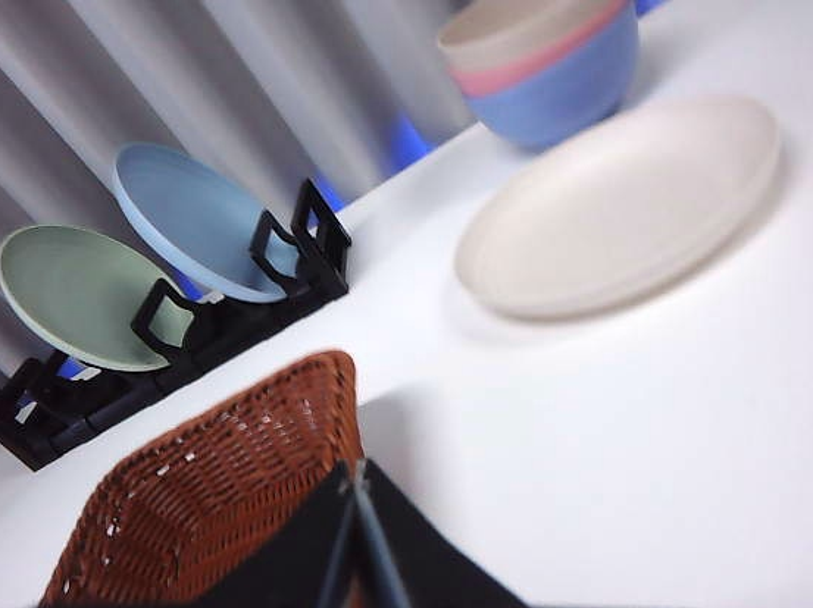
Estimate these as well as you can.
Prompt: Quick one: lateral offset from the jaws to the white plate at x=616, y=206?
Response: Right by 170 mm

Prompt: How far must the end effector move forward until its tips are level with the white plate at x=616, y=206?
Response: 333 mm

